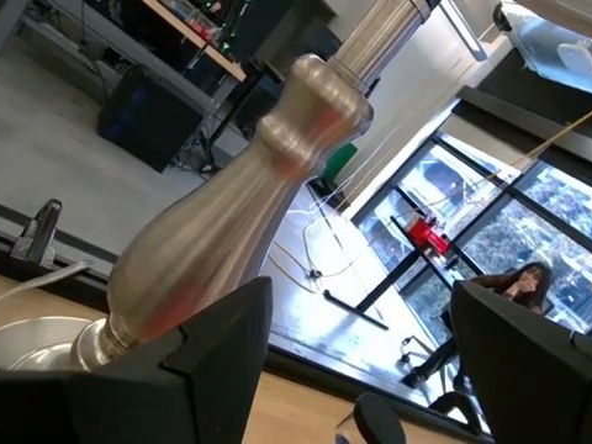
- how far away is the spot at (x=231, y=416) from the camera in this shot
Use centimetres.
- approx. 7.7 centimetres
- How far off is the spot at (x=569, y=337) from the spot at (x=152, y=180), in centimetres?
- approx. 263.2 centimetres
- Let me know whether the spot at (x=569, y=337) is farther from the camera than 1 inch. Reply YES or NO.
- YES
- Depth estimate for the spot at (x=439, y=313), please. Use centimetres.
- approx. 383.3 centimetres
